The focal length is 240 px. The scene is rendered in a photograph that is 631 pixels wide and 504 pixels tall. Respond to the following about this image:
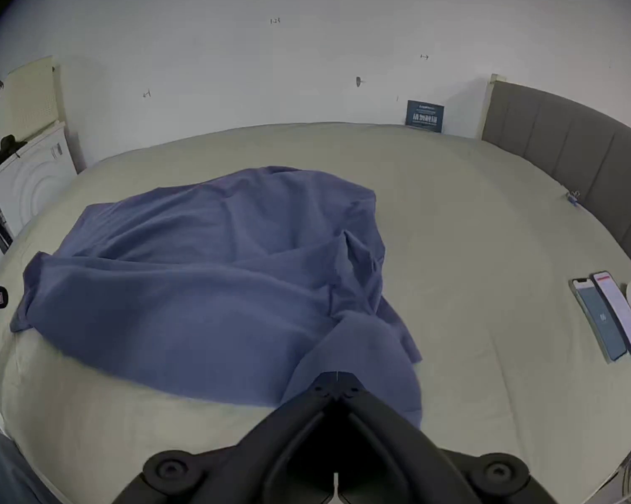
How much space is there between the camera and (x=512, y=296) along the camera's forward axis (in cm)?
20.4

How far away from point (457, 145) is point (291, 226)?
0.707m

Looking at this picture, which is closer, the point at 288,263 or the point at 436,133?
the point at 288,263

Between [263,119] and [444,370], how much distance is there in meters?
1.095

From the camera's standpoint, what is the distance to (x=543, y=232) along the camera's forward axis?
284 millimetres

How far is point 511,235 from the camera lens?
0.284 metres

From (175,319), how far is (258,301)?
0.080 m

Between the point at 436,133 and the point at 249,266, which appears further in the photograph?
the point at 436,133

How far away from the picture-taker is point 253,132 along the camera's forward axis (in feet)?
2.630

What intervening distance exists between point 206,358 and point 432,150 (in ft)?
2.303

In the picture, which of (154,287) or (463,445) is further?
(154,287)

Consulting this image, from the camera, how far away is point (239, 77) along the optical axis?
817 millimetres

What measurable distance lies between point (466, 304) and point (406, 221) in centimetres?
14.7

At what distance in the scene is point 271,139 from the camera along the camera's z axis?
0.686 meters

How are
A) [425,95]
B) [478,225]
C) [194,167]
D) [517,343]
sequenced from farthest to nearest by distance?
[425,95] → [194,167] → [478,225] → [517,343]

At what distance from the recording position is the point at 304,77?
2.710 ft

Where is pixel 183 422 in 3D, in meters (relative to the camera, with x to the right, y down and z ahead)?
(-0.109, 0.130, 0.137)

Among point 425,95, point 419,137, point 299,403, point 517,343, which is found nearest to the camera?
point 299,403

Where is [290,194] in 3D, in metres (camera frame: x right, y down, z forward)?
(-0.034, -0.079, 0.320)

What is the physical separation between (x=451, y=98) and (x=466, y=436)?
3.959ft

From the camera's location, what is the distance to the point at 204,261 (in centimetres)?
25.9

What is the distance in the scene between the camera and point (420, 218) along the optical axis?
1.035 ft

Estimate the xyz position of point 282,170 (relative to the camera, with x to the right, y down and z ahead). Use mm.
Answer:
(-53, -126, 357)
